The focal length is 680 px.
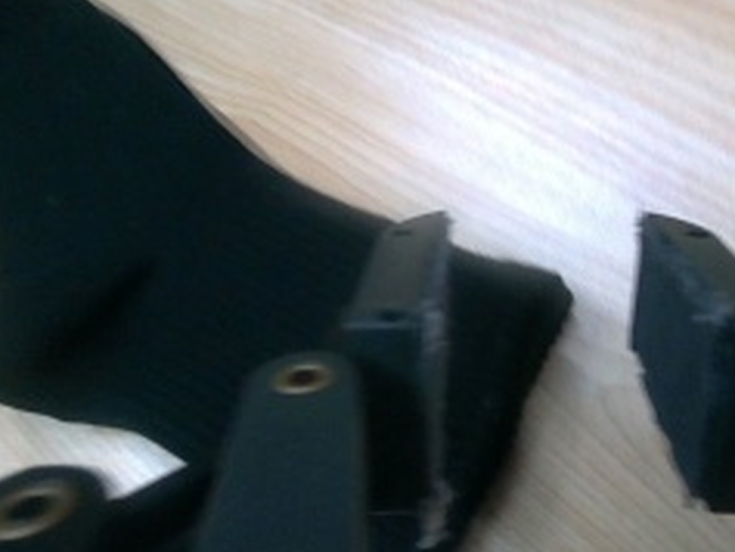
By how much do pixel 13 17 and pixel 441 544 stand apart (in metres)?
0.247

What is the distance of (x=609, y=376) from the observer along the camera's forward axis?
0.149m

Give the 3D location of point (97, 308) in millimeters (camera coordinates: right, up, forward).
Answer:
(-72, -9, 199)

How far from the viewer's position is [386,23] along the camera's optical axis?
22.0cm

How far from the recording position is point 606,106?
179mm

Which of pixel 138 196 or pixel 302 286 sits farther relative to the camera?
pixel 138 196

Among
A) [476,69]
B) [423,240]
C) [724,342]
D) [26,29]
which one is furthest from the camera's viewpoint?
[26,29]

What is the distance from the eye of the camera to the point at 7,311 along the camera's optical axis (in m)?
0.206

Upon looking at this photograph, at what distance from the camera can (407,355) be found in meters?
0.075

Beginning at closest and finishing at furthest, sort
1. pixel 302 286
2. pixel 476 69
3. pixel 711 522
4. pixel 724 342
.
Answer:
1. pixel 724 342
2. pixel 711 522
3. pixel 302 286
4. pixel 476 69

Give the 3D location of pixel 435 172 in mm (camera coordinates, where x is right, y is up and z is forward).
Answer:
(20, 29, 189)

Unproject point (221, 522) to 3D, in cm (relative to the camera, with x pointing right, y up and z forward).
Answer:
(-1.1, -1.9, 5.6)

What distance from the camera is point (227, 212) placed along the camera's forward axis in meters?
0.200

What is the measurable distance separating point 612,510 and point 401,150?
111 millimetres

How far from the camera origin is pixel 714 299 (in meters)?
0.072

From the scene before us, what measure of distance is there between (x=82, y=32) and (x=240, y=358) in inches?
5.89

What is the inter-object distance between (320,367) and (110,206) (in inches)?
6.34

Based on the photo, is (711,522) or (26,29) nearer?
(711,522)

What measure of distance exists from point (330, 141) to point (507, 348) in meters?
0.091

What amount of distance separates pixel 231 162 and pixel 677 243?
5.90 inches

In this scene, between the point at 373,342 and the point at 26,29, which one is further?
the point at 26,29

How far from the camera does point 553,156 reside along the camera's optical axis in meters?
0.178

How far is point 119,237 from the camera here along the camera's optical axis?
209 millimetres
